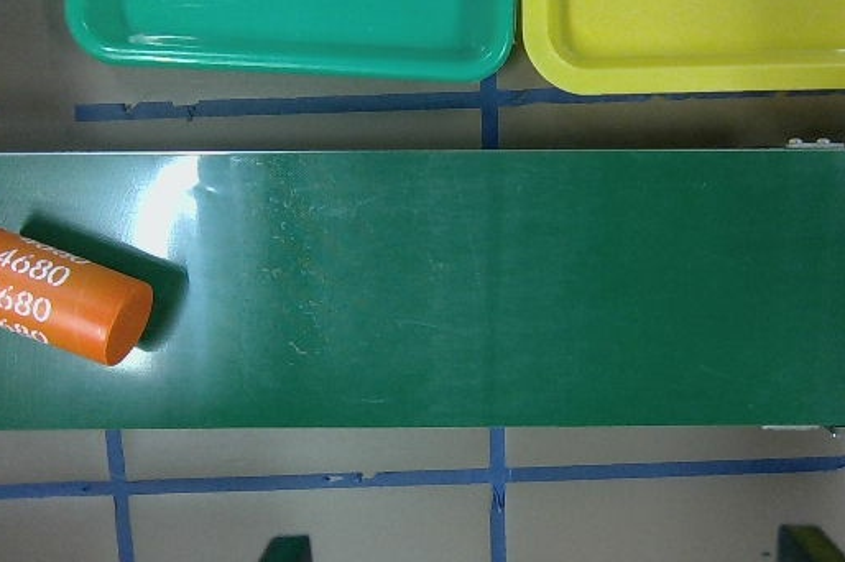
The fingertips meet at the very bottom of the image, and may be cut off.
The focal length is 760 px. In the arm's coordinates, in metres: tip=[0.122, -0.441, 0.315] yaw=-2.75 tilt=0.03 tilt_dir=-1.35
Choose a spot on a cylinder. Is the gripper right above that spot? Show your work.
Cylinder: at (22, 285)
Spot straight below the gripper: (505, 343)
Gap right in the image ≈ -0.241 m
Gap up in the image ≈ 0.040 m
Image right, in the arm's axes = (cos(yaw), sin(yaw)) = (cos(-2.75), sin(-2.75)) = (-0.924, -0.382)
Image up, in the arm's axes = (-sin(yaw), cos(yaw)) = (0.382, -0.924)
Move = gap right · image right + gap up · image up = -0.241 · (-0.924, -0.382) + 0.040 · (0.382, -0.924) = (0.238, 0.055) m
New position = tip + move = (0.122, -0.441) + (0.238, 0.055) = (0.360, -0.386) m
Length of the move = √(0.238² + 0.055²) = 0.244 m
Lined up (within 0.02 m)? 0.244 ≥ 0.02, so no
